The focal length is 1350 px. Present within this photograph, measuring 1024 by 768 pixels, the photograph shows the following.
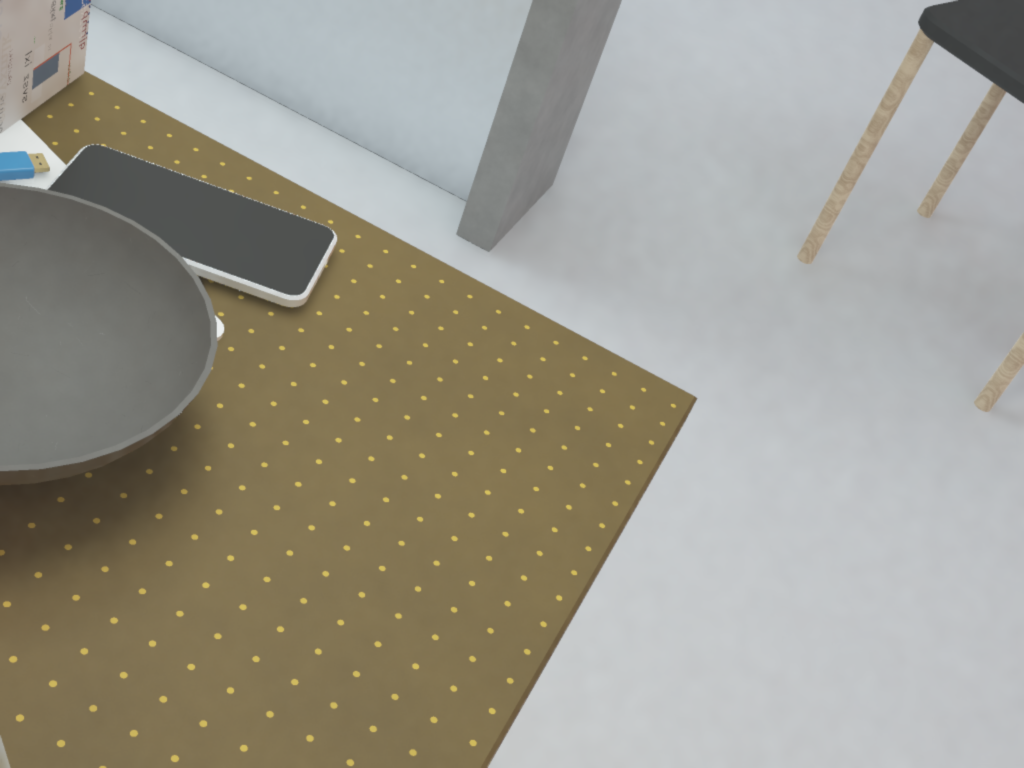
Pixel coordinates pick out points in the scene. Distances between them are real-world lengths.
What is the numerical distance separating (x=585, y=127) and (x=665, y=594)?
3.400ft

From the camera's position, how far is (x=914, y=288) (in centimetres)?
229.6

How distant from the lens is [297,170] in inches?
79.73

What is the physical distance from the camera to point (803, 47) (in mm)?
2893

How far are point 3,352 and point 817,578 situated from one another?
1.261m

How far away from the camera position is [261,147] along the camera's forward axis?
6.698 feet

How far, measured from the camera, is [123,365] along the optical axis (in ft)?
2.159

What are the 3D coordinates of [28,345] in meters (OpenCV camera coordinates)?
(-0.235, -0.019, 0.656)

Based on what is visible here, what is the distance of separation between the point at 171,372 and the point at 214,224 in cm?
14.3

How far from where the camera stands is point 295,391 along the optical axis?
69.6 centimetres

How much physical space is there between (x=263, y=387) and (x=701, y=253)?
5.141 feet

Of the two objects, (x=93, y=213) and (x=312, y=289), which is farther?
(x=312, y=289)

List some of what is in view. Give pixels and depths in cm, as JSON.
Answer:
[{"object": "phone", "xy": [206, 224], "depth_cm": 75.6}]

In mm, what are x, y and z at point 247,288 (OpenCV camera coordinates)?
(-144, -52, 732)

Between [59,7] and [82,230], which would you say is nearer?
[82,230]

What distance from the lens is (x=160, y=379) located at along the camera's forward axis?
644 millimetres

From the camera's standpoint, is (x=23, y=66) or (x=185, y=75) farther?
(x=185, y=75)

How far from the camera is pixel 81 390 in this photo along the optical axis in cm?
64.4
